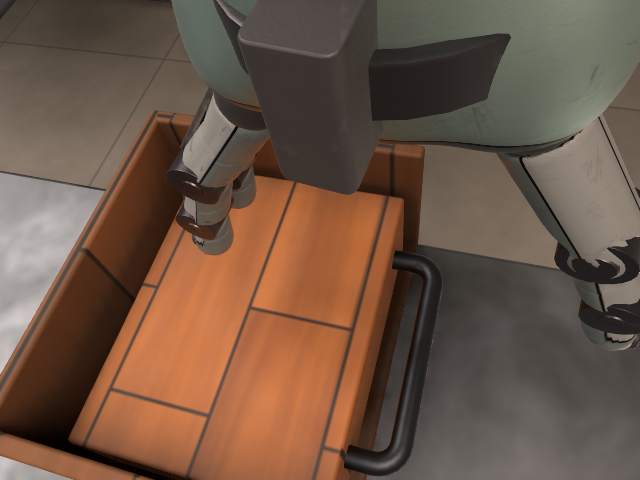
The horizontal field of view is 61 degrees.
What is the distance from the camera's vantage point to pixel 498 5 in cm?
7.4

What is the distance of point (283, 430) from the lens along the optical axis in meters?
0.228

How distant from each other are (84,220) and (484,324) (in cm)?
27.3

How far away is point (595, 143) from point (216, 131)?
8.6 centimetres

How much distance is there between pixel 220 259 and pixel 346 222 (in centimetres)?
6.7

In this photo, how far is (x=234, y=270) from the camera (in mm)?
271

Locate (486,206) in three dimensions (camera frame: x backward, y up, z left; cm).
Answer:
(-126.3, 7.8, -38.6)

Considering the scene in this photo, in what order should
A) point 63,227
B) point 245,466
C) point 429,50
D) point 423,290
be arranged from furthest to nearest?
point 63,227 > point 423,290 > point 245,466 > point 429,50

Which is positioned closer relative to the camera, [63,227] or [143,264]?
[143,264]

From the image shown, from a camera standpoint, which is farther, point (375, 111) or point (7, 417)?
point (7, 417)

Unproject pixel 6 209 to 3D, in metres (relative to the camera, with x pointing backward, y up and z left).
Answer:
(-0.393, 0.022, 0.226)

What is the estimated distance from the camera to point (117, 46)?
1.729 meters

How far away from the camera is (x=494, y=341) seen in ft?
0.989

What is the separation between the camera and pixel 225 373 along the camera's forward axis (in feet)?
0.800

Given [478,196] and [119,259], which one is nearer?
[119,259]

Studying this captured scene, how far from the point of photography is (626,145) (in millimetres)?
1306

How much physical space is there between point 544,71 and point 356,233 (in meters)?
0.193

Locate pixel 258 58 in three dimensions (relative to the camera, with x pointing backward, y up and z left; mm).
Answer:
(-70, 23, 8)

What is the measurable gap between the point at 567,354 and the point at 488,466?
7.5 centimetres

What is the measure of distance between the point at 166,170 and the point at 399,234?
136 mm

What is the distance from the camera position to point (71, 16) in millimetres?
1842

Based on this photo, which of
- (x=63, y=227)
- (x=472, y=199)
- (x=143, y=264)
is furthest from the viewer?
(x=472, y=199)

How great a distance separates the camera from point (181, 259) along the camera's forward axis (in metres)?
0.278
